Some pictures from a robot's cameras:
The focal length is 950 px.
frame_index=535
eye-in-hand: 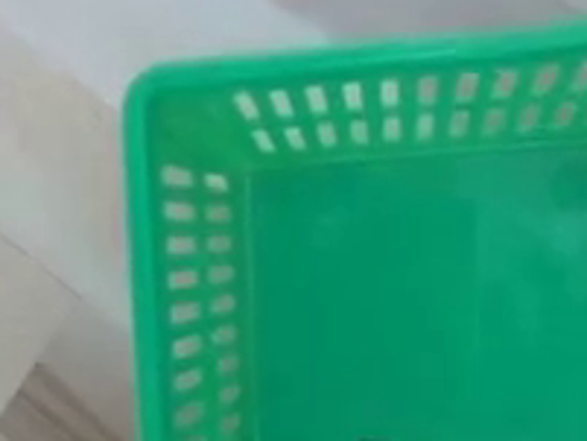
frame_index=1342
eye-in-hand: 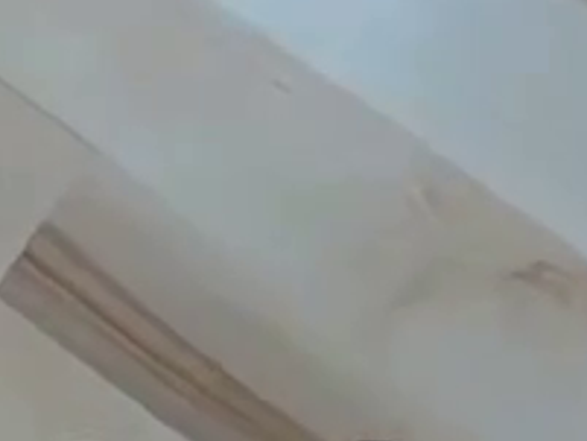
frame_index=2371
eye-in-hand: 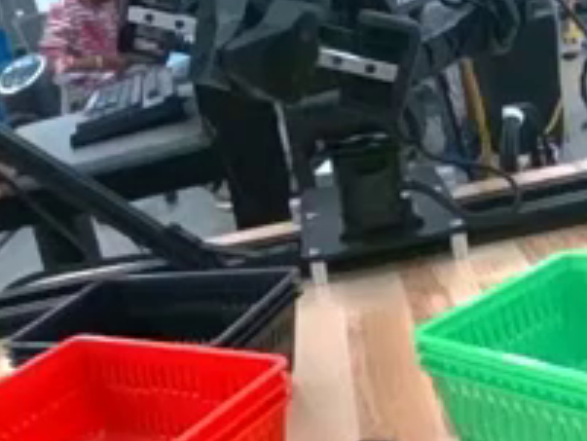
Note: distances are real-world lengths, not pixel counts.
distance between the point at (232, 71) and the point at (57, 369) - 20 cm
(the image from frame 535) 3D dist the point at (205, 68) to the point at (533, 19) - 9 cm
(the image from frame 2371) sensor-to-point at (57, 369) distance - 54 cm
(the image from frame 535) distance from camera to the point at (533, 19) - 23 cm
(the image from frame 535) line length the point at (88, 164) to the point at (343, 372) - 8 cm
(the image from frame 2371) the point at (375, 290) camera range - 69 cm
